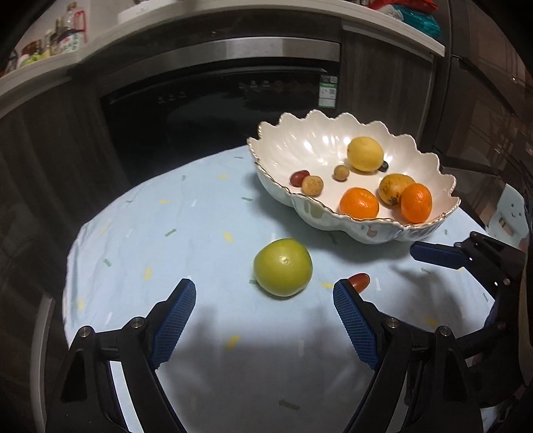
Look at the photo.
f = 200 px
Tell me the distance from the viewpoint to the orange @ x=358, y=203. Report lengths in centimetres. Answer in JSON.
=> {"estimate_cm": 19.3}
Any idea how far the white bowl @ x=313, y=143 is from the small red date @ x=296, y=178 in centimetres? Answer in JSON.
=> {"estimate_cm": 10.9}
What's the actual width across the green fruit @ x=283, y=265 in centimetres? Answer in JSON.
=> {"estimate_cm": 4.7}
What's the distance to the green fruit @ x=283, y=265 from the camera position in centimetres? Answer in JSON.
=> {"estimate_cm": 14.8}
